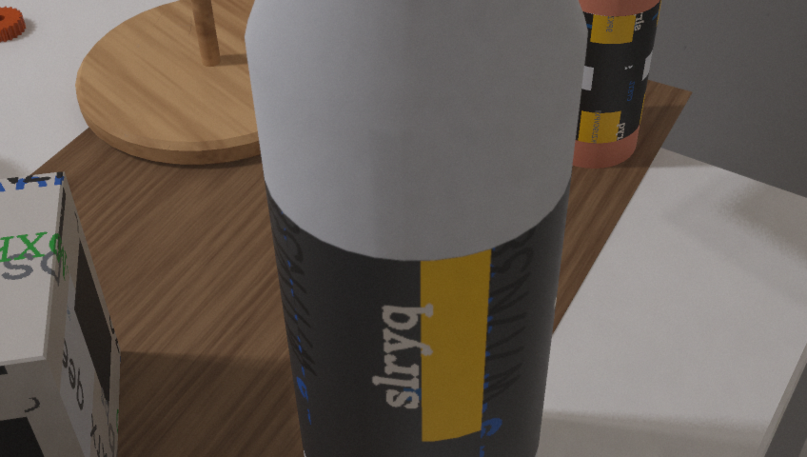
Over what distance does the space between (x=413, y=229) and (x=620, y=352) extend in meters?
0.204

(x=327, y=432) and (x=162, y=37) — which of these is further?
(x=162, y=37)

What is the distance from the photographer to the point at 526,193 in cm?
22.6

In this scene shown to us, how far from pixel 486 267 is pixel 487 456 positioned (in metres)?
0.076

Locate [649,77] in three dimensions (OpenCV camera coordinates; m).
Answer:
(0.198, -0.122, 0.838)

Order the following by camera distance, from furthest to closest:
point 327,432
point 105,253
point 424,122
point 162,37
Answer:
point 162,37 > point 105,253 > point 327,432 > point 424,122

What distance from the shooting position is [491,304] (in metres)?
0.244

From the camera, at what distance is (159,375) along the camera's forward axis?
15.67 inches

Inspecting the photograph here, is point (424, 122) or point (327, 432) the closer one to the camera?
point (424, 122)

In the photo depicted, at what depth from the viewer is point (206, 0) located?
0.500m

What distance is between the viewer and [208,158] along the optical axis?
0.484 meters

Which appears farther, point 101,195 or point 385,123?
point 101,195

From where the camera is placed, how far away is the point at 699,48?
79.6cm

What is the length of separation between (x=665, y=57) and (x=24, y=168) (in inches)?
20.32

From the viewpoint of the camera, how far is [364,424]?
0.275m

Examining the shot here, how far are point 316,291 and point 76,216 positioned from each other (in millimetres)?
141

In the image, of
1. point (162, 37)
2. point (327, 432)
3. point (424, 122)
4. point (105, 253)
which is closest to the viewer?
point (424, 122)

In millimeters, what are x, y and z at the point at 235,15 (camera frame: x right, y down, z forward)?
(-90, -114, 559)

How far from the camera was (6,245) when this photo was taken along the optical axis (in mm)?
318

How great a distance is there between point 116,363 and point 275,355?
0.060m

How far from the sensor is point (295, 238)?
0.794 ft

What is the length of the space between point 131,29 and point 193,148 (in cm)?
10.9

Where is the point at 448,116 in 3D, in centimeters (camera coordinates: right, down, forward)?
(0.9, -2.2, 20.4)
